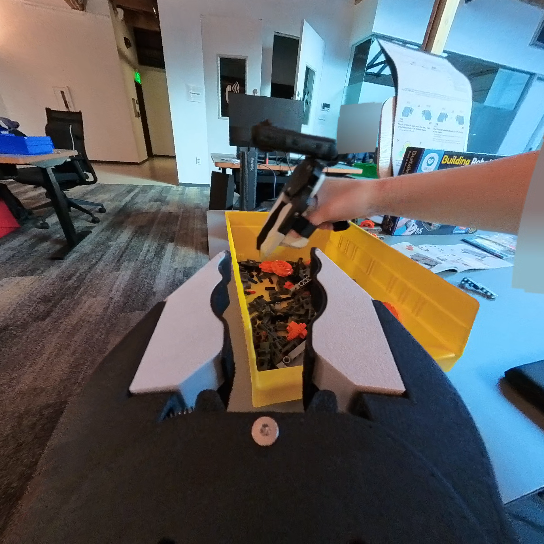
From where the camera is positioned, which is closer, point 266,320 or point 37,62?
point 266,320

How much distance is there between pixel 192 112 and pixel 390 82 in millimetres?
3376

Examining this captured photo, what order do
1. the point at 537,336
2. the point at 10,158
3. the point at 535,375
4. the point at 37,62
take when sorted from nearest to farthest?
the point at 535,375
the point at 537,336
the point at 10,158
the point at 37,62

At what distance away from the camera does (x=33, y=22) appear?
4.40 metres

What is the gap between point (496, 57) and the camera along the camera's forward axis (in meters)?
3.94

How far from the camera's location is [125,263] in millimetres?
1776

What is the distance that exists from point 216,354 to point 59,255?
2.34 metres

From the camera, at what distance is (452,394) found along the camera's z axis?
0.198ft

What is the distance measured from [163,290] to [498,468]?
161.8cm

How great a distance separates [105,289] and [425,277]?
5.740ft

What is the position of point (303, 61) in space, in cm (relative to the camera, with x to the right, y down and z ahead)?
(47.9, -321.9, 349.2)

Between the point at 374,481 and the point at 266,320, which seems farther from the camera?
the point at 266,320

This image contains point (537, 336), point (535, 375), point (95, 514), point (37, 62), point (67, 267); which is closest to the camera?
point (95, 514)

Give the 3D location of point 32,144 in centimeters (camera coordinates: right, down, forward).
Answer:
(-153.9, -81.6, 146.5)

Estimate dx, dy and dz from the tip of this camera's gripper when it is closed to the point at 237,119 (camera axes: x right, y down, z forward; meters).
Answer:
(-0.242, -1.058, 1.454)

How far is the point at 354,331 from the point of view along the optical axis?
7.9 centimetres

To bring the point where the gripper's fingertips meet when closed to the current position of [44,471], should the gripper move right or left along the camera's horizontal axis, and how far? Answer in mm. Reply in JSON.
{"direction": "left", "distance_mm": 47}

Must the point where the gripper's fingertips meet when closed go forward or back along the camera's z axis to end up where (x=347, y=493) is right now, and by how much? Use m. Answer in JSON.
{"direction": "back", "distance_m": 0.111}

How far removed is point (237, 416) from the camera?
5.3cm

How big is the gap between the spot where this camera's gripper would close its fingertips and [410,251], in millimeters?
499

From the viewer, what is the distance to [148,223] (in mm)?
2573

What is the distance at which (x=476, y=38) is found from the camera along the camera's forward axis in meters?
3.72

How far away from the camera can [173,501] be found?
0.135 ft

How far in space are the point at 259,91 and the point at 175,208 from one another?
244.5cm

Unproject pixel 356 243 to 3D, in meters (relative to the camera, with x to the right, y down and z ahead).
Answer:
(0.138, -0.047, 0.371)

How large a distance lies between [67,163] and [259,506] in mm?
3122

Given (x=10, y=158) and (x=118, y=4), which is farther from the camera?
(x=118, y=4)
